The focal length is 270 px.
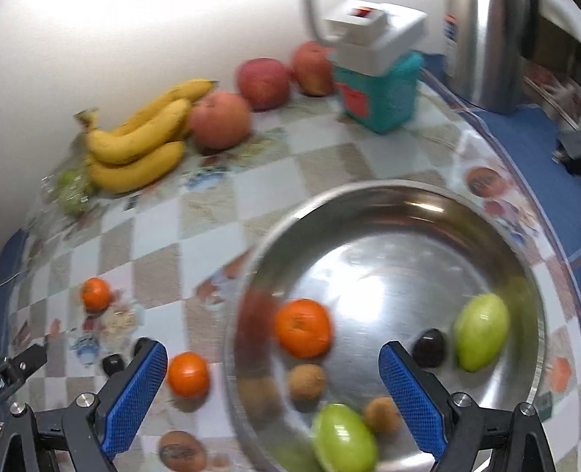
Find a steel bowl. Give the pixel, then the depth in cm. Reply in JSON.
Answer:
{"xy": [395, 195], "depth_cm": 19.9}

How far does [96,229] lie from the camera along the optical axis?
0.30m

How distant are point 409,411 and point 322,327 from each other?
92mm

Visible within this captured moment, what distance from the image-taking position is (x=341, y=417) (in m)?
0.13

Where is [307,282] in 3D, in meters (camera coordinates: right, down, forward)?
(0.013, 0.036, 0.207)

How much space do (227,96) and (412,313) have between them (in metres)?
0.28

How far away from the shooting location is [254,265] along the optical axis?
189 millimetres

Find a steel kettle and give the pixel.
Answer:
[492, 37]

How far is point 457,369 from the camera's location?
0.15 metres

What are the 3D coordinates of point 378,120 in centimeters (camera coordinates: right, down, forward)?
(9.4, -12.4, 25.6)

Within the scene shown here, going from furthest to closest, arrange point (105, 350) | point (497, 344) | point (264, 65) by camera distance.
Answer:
point (264, 65), point (105, 350), point (497, 344)

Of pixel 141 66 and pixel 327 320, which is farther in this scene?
pixel 141 66

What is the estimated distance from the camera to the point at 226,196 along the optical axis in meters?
0.27

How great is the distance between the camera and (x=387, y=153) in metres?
0.26

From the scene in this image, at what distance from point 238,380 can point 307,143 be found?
0.786ft

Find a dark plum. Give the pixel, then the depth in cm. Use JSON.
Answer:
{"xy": [429, 350], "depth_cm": 14.6}

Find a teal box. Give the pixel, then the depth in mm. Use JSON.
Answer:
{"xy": [377, 89], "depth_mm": 222}

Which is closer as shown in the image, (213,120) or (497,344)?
(497,344)

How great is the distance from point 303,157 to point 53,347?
403 mm

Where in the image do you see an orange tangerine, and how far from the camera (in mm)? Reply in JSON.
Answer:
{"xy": [301, 327], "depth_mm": 161}

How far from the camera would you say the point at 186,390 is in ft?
0.52

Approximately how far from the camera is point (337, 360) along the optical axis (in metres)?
0.17
